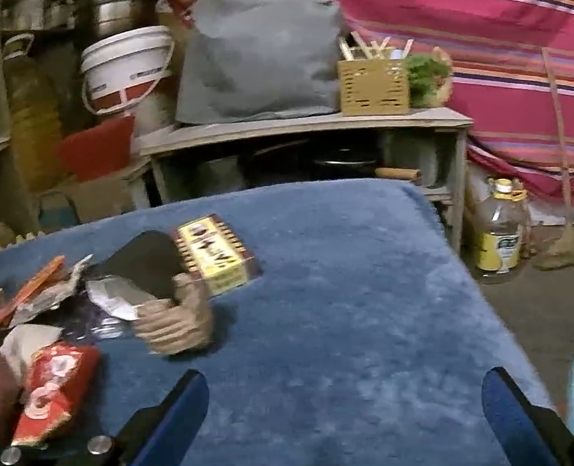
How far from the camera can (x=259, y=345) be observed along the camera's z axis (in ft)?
0.79

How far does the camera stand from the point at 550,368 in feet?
2.19

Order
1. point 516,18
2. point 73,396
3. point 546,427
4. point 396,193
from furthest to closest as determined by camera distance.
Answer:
point 516,18
point 396,193
point 73,396
point 546,427

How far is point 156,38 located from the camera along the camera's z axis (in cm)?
88.8

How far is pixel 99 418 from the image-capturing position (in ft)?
0.65

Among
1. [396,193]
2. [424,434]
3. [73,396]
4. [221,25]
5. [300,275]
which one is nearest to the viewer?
[424,434]

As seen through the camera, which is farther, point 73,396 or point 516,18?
point 516,18

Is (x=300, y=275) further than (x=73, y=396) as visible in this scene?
Yes

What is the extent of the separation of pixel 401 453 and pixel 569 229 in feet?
4.34

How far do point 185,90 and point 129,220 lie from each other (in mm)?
616

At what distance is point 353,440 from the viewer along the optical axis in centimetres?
16.1

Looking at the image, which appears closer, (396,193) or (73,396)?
(73,396)

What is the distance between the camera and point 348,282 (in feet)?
0.93

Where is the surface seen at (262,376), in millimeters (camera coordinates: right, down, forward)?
(-17, 89, 213)

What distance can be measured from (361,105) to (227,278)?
0.58m

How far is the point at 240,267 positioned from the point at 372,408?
0.17 m

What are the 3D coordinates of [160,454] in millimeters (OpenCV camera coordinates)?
(-33, 52, 72)

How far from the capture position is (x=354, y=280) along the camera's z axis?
283mm

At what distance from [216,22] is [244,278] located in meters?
0.74

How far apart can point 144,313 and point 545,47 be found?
141.0 centimetres

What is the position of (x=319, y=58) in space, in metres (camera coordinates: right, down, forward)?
(0.060, -0.400, 0.750)

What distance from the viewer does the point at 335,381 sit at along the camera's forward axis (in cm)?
19.9

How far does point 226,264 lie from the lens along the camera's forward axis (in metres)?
0.31
